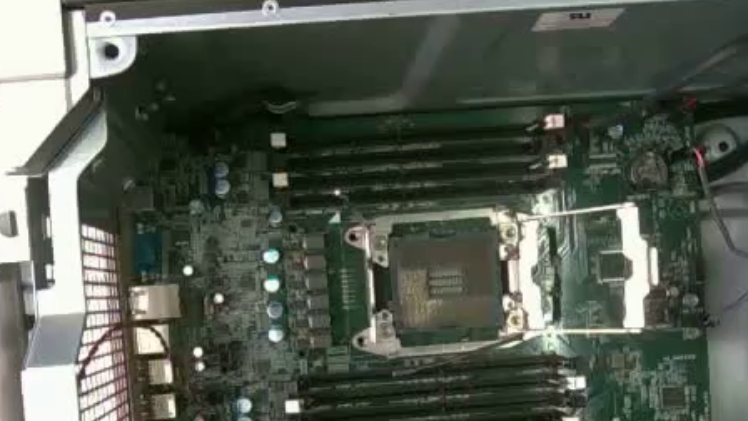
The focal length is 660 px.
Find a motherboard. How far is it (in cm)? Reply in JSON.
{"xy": [443, 308], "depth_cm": 35.4}
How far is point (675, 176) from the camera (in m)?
0.357
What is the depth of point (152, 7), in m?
0.200
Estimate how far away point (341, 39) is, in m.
0.224
